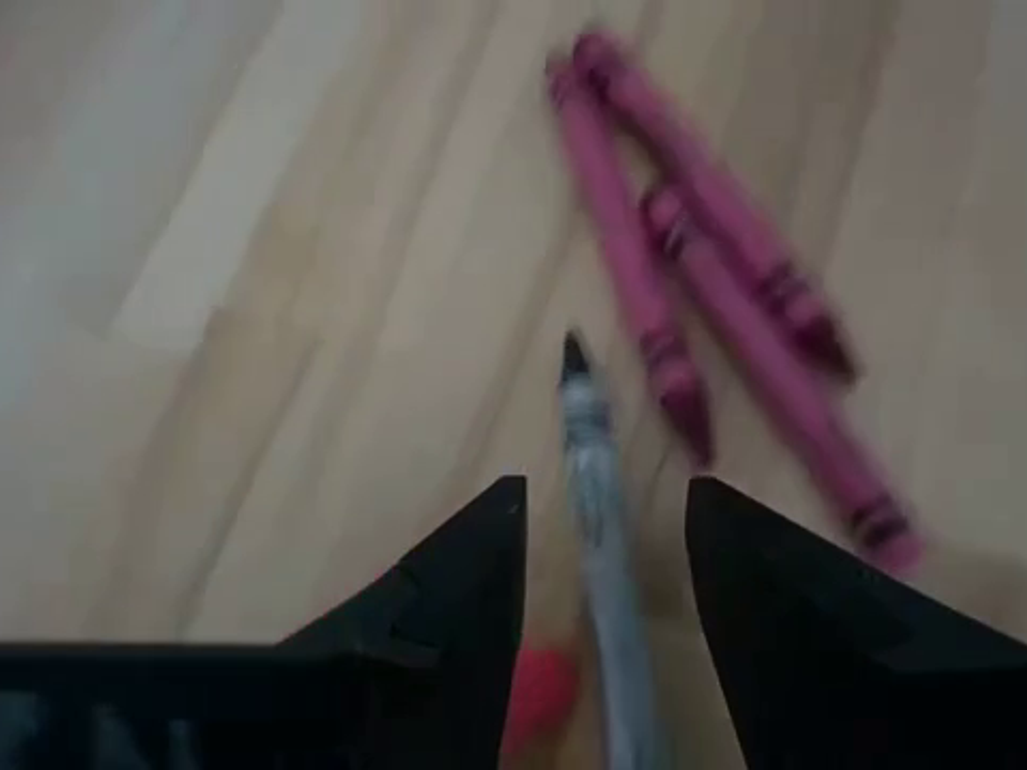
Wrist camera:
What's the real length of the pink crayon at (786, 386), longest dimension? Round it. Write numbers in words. Eight centimetres.
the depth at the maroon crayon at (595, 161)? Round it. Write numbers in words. Thirteen centimetres.
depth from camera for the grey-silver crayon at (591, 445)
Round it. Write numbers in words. Twelve centimetres.
